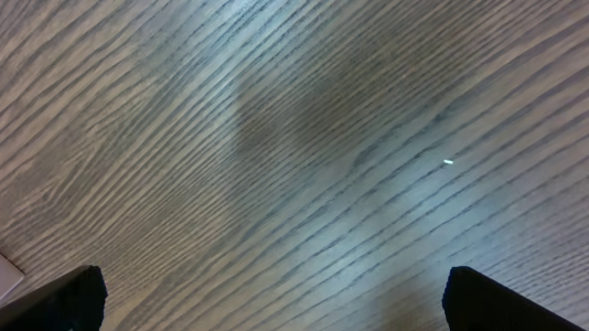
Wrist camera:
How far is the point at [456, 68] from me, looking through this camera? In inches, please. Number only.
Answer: 7
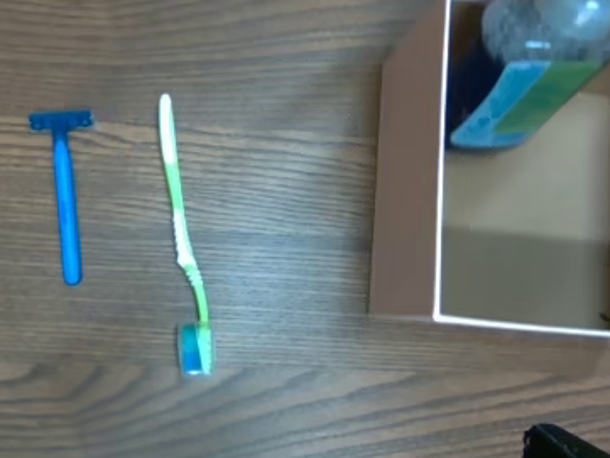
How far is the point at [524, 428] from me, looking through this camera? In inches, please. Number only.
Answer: 16
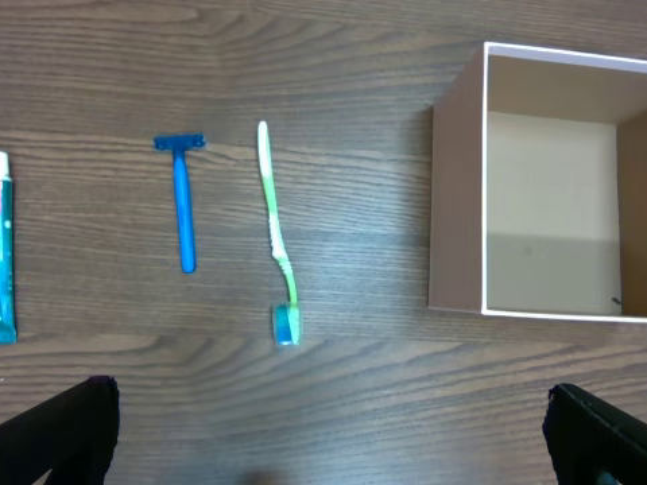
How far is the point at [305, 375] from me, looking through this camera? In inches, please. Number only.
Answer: 14
